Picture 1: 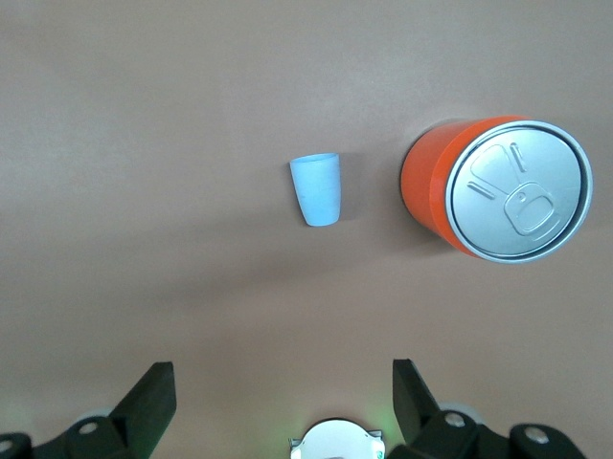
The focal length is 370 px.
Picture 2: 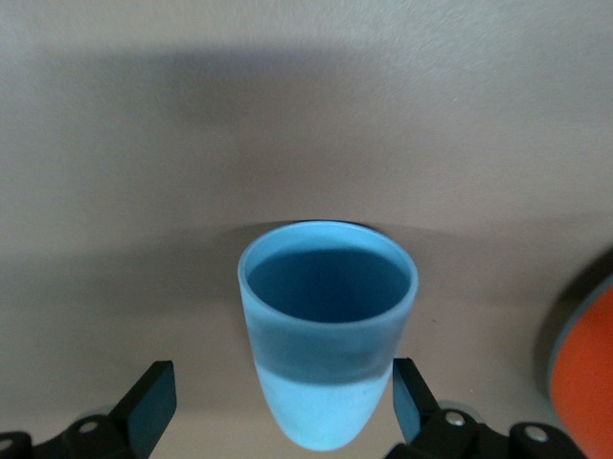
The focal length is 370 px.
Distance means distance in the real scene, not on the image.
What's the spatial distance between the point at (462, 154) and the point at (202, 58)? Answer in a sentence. distance from the point at (462, 154) to the point at (202, 58) is roughly 120 mm
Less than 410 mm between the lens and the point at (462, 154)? Yes
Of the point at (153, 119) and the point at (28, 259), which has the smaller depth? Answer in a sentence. Of the point at (28, 259) and the point at (153, 119), the one nearer the lens is the point at (153, 119).
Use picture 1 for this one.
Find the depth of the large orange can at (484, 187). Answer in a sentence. The image puts the large orange can at (484, 187) at a depth of 420 mm.
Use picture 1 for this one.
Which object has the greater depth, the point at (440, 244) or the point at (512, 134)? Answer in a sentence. Looking at the point at (440, 244) and the point at (512, 134), the one further back is the point at (440, 244).
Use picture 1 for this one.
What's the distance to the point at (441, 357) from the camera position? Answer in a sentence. The camera sees the point at (441, 357) at a depth of 689 mm.
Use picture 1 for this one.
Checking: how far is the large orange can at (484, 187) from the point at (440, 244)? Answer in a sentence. The estimated distance from the point at (440, 244) to the large orange can at (484, 187) is 232 mm.
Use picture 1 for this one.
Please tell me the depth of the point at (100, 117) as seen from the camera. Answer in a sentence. The point at (100, 117) is at a depth of 603 mm.
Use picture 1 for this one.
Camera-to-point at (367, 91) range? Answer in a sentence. From the lens, the point at (367, 91) is about 582 mm away.
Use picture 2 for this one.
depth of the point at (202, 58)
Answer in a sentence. The distance between the camera and the point at (202, 58) comes out to 152 mm.
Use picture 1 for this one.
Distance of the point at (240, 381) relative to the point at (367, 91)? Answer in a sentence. In the real scene, the point at (367, 91) and the point at (240, 381) are separated by 575 mm, point to point.
